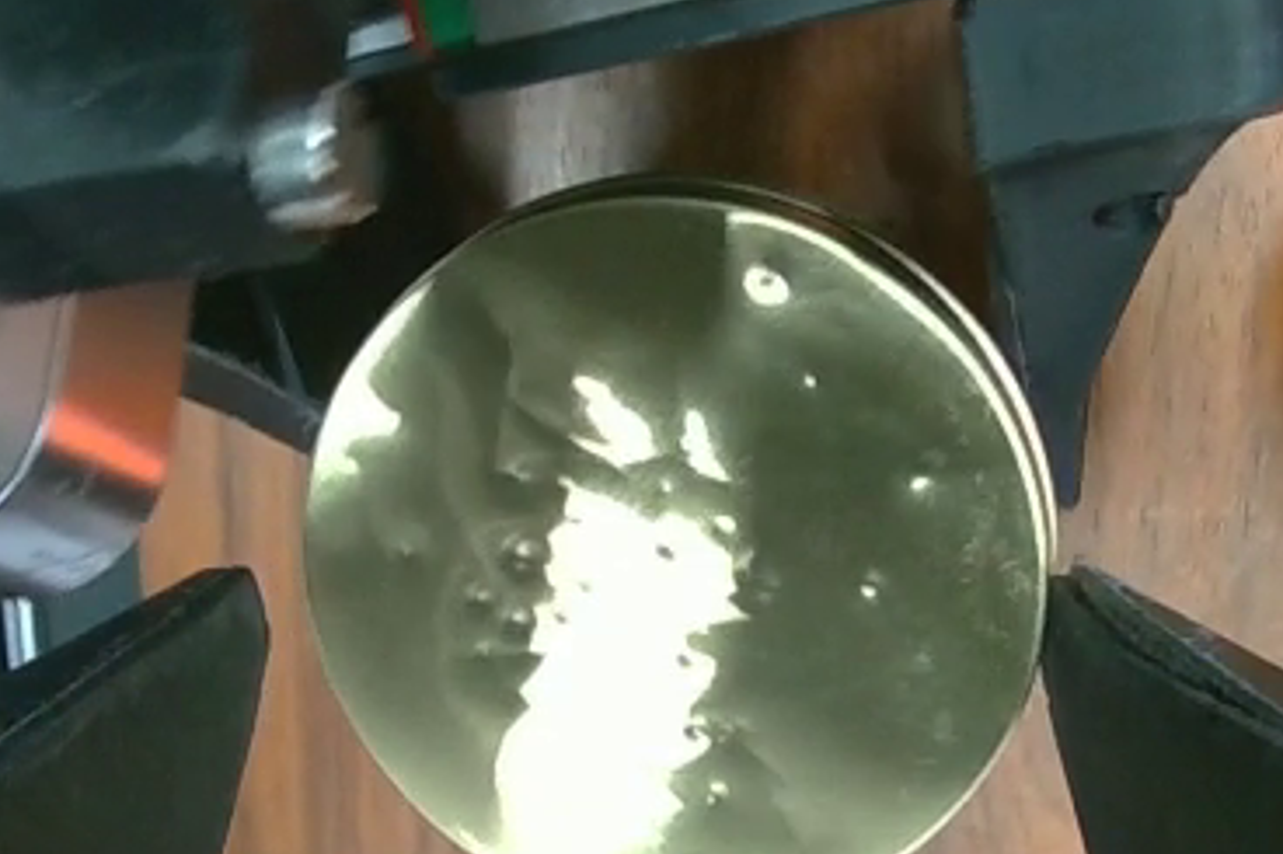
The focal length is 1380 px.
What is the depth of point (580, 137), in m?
0.21
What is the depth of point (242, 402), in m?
0.17
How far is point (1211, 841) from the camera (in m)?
0.10
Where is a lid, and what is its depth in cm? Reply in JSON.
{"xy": [678, 535], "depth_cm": 14.7}
